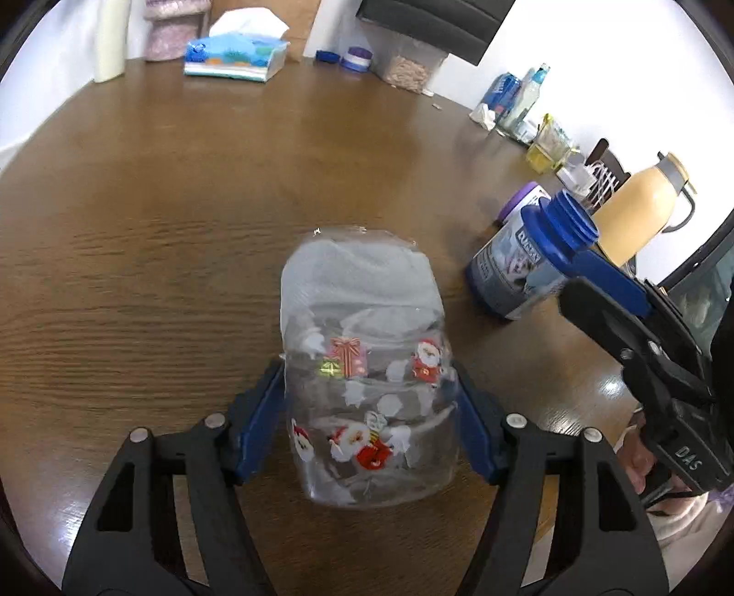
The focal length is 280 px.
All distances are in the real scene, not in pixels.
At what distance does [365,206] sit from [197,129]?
0.578 feet

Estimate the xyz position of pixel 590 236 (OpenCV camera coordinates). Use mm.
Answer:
(139, -34, 131)

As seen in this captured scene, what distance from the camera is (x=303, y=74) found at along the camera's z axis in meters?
0.350

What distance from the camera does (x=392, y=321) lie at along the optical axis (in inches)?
4.01

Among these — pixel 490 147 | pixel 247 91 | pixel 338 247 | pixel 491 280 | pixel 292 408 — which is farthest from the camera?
pixel 490 147

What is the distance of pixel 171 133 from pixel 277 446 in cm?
26.2

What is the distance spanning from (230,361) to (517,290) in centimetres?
17.6

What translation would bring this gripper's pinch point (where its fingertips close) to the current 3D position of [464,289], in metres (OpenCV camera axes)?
(0.074, -0.037, 0.069)

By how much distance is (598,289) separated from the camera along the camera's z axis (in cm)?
8.3

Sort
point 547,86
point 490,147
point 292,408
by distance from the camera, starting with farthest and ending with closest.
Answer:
point 547,86 > point 490,147 > point 292,408

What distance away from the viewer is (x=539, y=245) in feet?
0.482

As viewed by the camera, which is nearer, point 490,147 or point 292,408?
point 292,408

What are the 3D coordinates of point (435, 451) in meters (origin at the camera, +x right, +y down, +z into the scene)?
(0.025, 0.057, 0.086)

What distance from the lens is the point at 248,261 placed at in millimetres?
147

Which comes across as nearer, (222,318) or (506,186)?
(222,318)

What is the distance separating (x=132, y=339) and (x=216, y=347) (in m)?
0.046

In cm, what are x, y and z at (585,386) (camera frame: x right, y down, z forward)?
(21.4, 9.1, 20.1)

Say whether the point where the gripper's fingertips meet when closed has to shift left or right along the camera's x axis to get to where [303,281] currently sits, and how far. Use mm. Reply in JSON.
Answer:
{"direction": "left", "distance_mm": 23}

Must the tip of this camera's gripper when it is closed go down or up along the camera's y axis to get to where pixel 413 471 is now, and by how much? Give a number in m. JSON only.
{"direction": "down", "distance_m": 0.027}

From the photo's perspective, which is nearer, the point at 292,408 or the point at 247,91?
the point at 292,408

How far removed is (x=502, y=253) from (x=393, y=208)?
0.092 m

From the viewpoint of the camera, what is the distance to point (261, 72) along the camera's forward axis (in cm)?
27.0

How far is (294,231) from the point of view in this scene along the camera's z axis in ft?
0.559

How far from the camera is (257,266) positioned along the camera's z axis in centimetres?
14.8

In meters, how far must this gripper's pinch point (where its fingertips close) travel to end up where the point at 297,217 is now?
0.105

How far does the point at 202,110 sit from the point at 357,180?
0.619 ft

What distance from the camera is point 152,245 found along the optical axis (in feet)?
0.419
